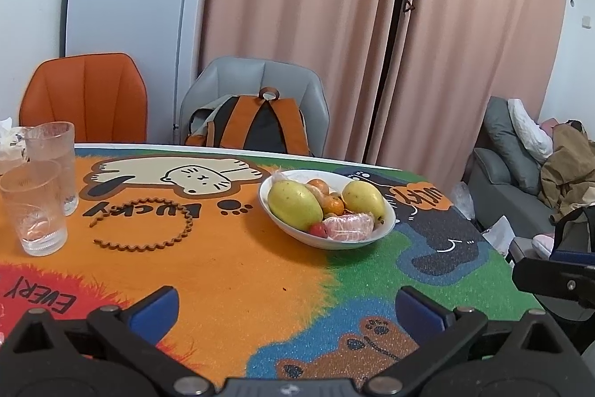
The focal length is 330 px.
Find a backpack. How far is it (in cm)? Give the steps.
Position in the image: (246, 123)
Opposite edges: (193, 113), (304, 122)
Apparent size = √((304 − 193)² + (122 − 113)²) = 111 px
True size ≈ 33.9 cm
Distance = focal length × true size ÷ apparent size = 330 × 33.9 ÷ 111 = 100.8 cm
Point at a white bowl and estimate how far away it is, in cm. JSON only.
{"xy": [335, 181], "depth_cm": 56.8}
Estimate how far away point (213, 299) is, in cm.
34.0
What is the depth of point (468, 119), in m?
1.93
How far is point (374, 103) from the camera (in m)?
1.79
